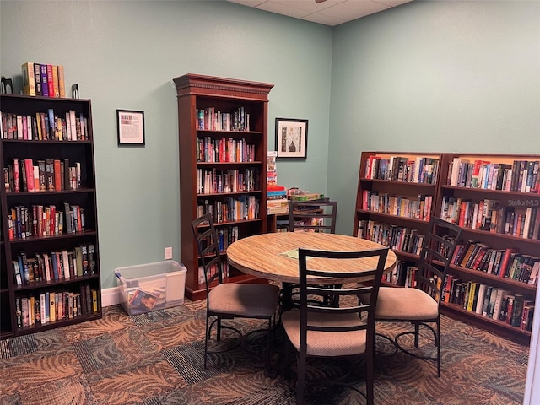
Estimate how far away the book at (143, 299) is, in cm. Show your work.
Edge pixels: (130, 297), (156, 302)
Physical size ~ 23.9 cm
Apparent size = sqrt((156 - 130)**2 + (302 - 297)**2) = 26 px
Focal length ~ 390 px
Distance = focal length * physical size / apparent size = 390 * 23.9 / 26 = 358.5 cm
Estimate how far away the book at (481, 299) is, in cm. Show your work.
Edge pixels: (483, 284), (478, 314)
Physical size ~ 25.3 cm
Apparent size = sqrt((483 - 478)**2 + (314 - 284)**2) = 30 px
Distance = focal length * physical size / apparent size = 390 * 25.3 / 30 = 328.9 cm
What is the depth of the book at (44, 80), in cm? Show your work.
Edge pixels: (43, 64), (45, 96)
Physical size ~ 24.4 cm
Apparent size = sqrt((45 - 43)**2 + (96 - 64)**2) = 32 px
Distance = focal length * physical size / apparent size = 390 * 24.4 / 32 = 297.4 cm
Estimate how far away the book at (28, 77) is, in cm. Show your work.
Edge pixels: (27, 62), (30, 96)
Physical size ~ 25.3 cm
Apparent size = sqrt((30 - 27)**2 + (96 - 62)**2) = 34 px
Distance = focal length * physical size / apparent size = 390 * 25.3 / 34 = 290.2 cm
